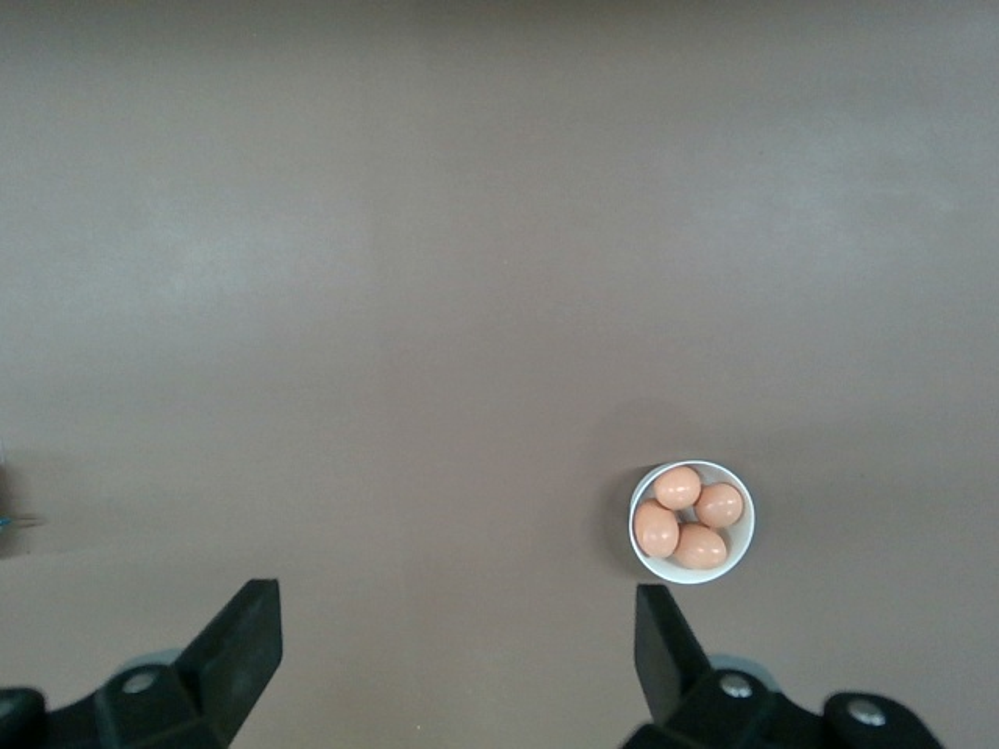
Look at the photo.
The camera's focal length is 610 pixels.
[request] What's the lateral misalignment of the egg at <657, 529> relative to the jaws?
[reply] right: 158 mm
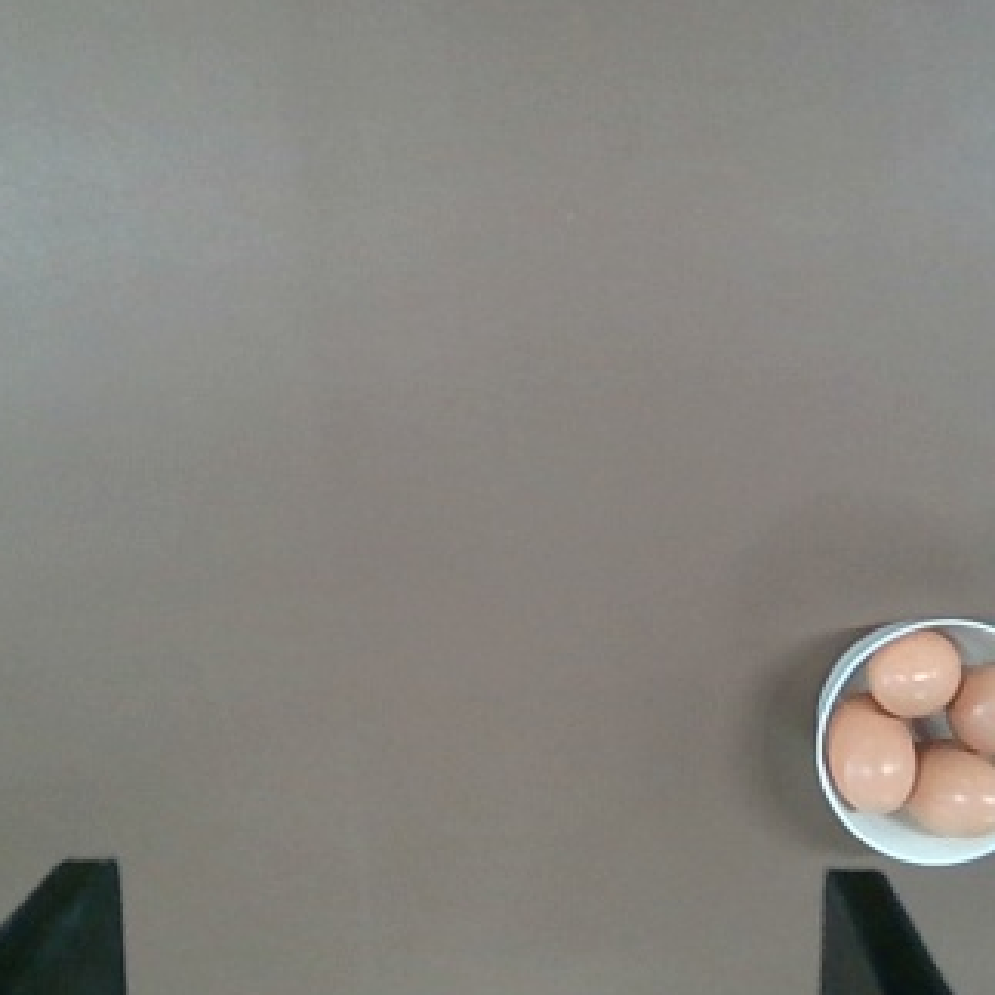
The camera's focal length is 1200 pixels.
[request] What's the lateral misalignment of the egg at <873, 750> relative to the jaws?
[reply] right: 158 mm
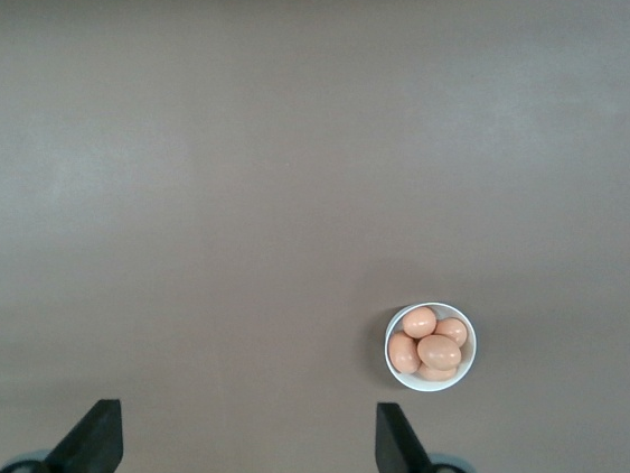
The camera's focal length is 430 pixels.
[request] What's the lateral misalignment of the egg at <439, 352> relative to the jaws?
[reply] right: 210 mm
